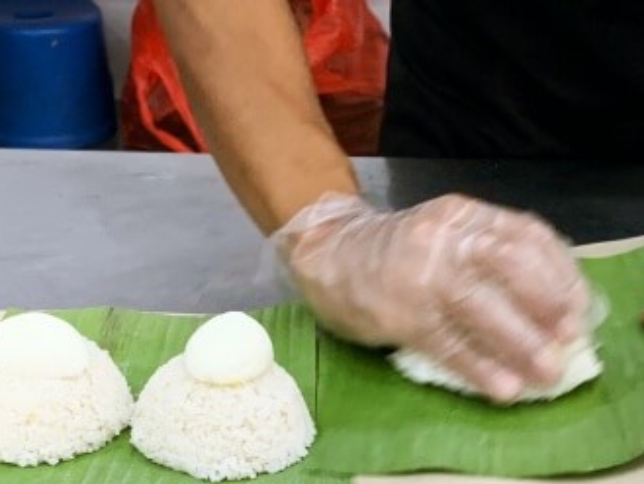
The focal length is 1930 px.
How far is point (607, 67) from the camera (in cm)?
128.2
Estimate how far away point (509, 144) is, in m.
1.352
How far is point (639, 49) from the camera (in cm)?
127.5
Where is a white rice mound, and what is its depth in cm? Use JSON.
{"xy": [570, 373], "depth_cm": 104.6}
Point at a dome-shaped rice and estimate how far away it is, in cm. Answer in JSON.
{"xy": [36, 410], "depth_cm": 99.7}
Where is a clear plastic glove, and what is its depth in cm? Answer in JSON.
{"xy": [441, 285], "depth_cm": 103.1}
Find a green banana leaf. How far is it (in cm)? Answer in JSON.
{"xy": [537, 430], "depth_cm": 102.7}
